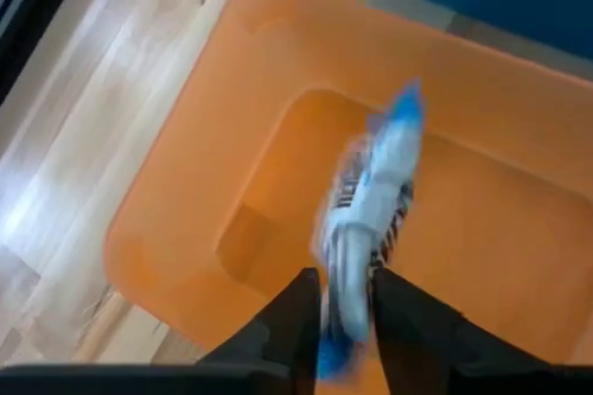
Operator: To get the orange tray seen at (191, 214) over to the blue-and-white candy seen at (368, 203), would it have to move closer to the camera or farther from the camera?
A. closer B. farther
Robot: A
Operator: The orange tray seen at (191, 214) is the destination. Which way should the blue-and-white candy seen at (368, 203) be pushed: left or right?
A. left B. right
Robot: A
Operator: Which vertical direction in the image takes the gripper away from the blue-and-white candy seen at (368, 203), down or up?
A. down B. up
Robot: A
